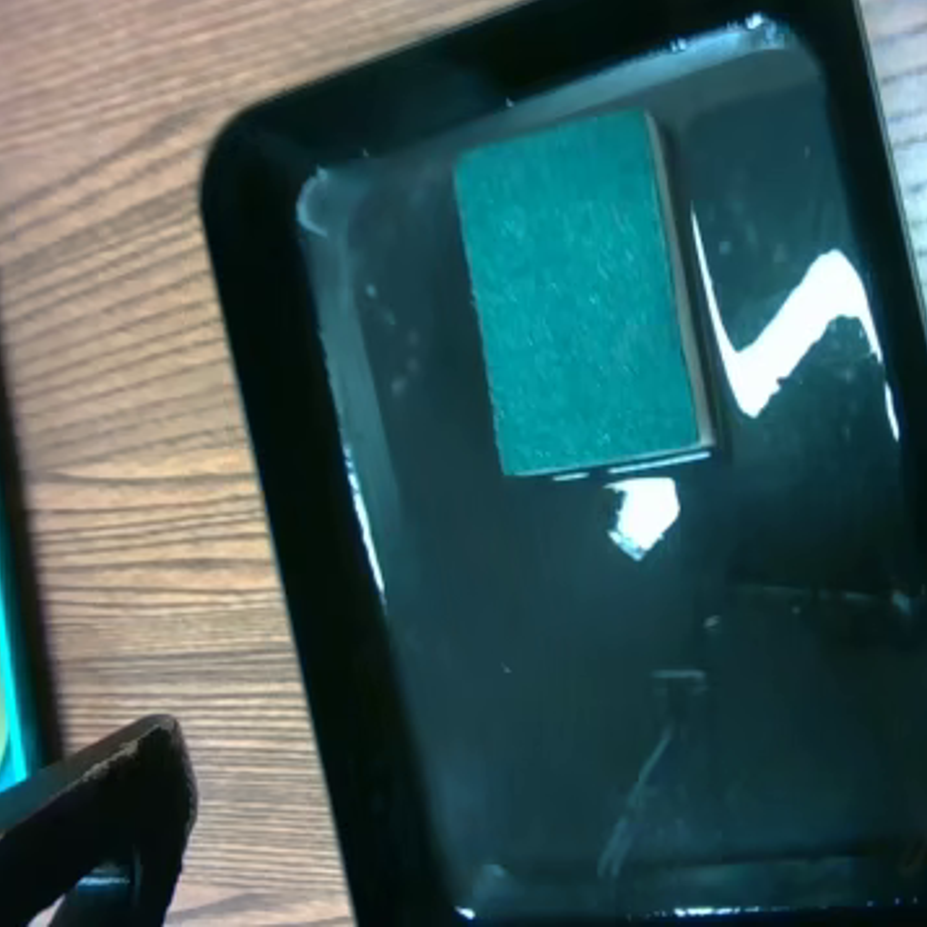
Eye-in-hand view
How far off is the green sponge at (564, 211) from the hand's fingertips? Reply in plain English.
Straight-line range from the fingertips to the green sponge at (564, 211): 16.4 centimetres.

